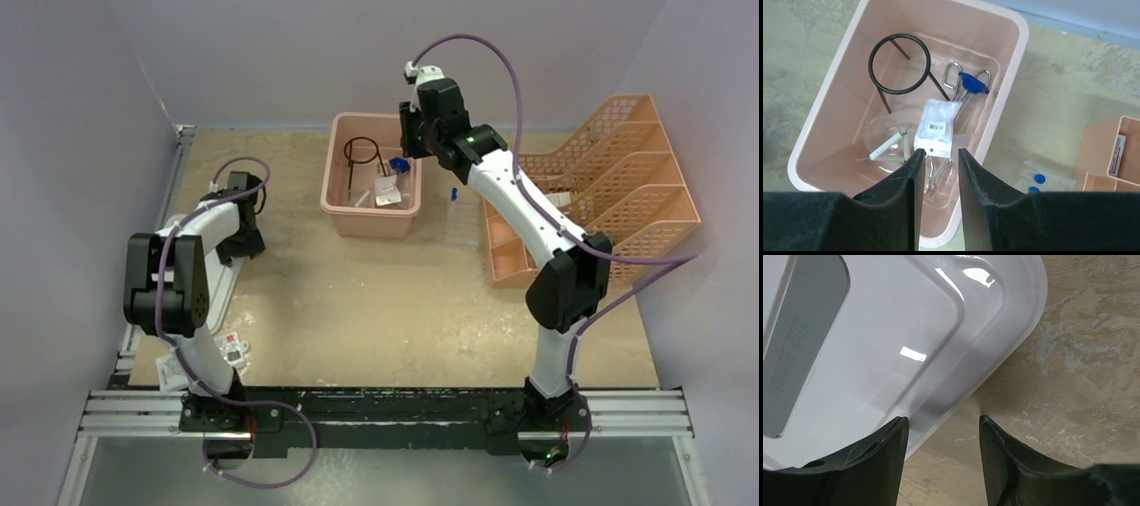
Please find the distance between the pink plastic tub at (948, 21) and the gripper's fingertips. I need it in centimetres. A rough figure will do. That's about 24 centimeters.
